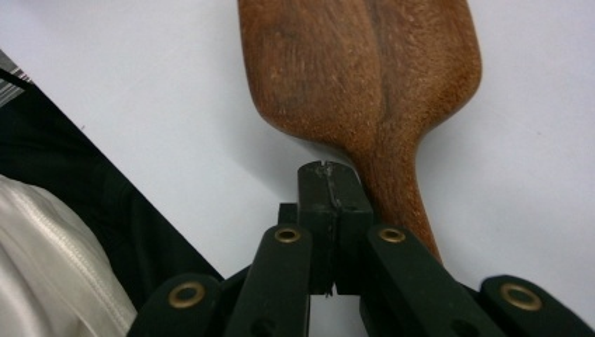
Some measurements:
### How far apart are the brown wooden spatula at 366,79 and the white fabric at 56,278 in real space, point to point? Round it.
0.18 m

